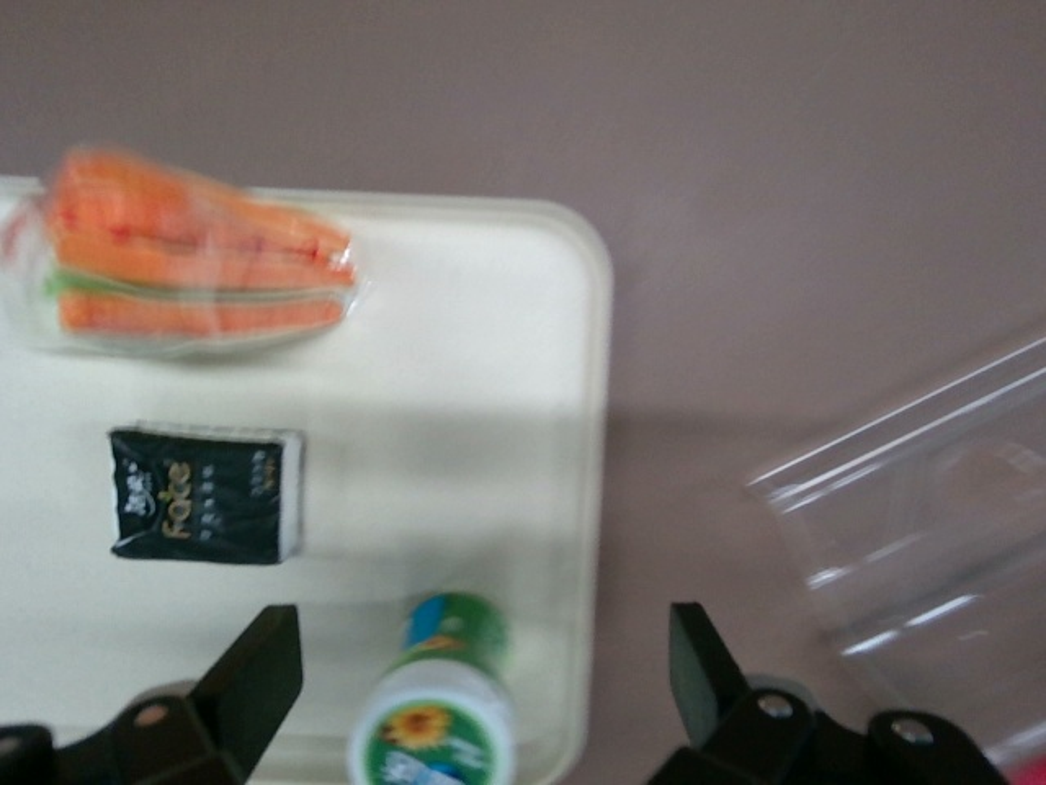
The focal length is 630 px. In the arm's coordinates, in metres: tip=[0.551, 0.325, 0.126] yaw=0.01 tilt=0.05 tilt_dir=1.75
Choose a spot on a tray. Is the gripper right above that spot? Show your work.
Tray: pixel (556, 426)
Going straight down, the gripper lands at: (512, 487)
Error right in the image ≈ 0.020 m
Error up in the image ≈ 0.028 m
Image right, in the arm's axes = (cos(yaw), sin(yaw)) = (cos(0.01), sin(0.01)) = (1.000, 0.010)
Image up, in the arm's axes = (-sin(yaw), cos(yaw)) = (-0.010, 1.000)
Move = error right · image right + error up · image up = 0.020 · (1.000, 0.010) + 0.028 · (-0.010, 1.000) = (0.020, 0.028) m
Target = tip + move = (0.551, 0.325) + (0.020, 0.028) = (0.571, 0.353) m
Length of the move = √(0.020² + 0.028²) = 0.034 m
Lined up (within 0.02 m)? 0.034 ≥ 0.02, so no
